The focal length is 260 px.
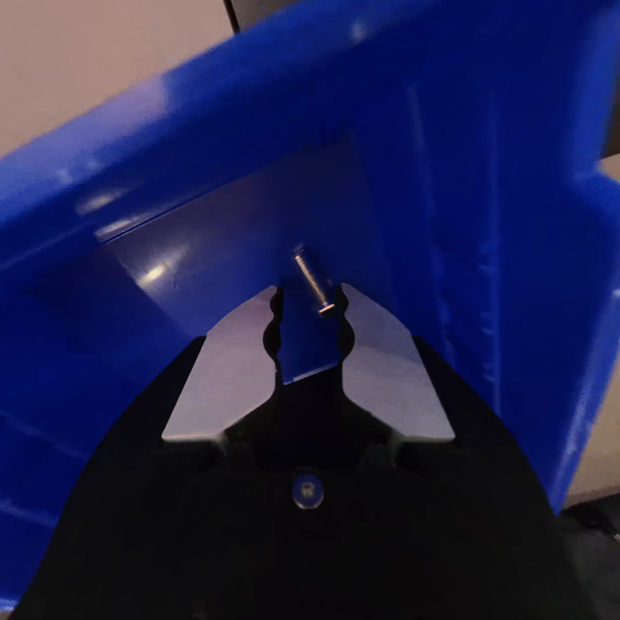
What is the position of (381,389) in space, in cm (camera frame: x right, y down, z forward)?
(2.0, 2.2, 7.3)

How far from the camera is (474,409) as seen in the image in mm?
68

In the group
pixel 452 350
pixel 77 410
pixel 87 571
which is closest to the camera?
pixel 87 571

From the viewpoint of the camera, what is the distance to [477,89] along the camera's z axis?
5.0 cm

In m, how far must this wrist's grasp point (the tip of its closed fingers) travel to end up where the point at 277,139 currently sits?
0.078

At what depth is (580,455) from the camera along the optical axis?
7.6 centimetres

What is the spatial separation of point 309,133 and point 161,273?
101 mm

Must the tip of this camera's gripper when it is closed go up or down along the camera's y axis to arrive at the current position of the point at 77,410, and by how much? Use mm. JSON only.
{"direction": "down", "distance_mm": 66}

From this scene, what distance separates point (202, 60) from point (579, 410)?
0.100 m

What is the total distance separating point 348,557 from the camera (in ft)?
0.135

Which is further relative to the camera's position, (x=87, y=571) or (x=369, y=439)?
(x=369, y=439)

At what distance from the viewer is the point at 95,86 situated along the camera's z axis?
0.098 metres

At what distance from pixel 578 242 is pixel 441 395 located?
45 millimetres

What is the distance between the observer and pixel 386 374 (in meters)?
0.078

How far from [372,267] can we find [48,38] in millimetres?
156

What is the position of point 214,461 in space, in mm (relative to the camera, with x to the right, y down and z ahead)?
(-23, 37, 63)

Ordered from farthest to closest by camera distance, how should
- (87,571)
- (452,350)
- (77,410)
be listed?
(77,410) > (452,350) > (87,571)

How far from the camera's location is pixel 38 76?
95 millimetres

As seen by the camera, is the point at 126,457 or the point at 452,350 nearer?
the point at 126,457

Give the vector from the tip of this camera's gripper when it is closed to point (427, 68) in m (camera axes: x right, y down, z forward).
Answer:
(0.026, -0.043, -0.085)

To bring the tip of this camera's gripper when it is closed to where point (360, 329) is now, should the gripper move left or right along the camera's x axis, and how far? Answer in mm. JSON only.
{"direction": "right", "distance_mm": 19}

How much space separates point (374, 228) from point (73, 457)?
0.195 m

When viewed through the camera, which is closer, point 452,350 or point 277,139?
point 277,139

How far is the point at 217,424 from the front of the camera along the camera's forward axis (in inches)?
2.52

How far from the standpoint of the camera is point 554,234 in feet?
0.161

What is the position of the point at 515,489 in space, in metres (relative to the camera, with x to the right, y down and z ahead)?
(0.042, 0.036, 0.053)
